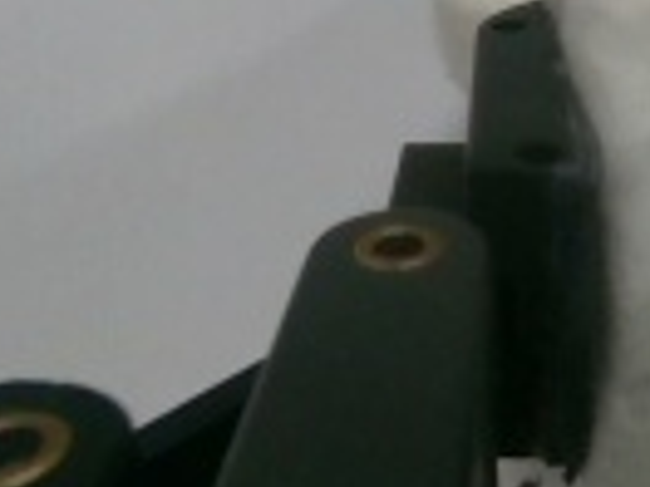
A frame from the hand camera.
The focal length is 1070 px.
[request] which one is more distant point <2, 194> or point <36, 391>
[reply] point <2, 194>
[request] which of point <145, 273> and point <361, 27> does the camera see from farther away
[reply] point <361, 27>
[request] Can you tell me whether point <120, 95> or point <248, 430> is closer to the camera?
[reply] point <248, 430>
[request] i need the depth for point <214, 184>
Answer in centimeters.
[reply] 15.4 centimetres
